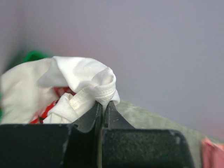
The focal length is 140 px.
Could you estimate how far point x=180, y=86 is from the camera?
Around 46.2 cm.
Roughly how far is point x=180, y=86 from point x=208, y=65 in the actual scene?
About 11.6 cm apart.
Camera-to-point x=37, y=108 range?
The depth is 42.4 cm.
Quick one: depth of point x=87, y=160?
6.0 cm, roughly.
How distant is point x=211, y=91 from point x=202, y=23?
Estimated: 27.9 cm.
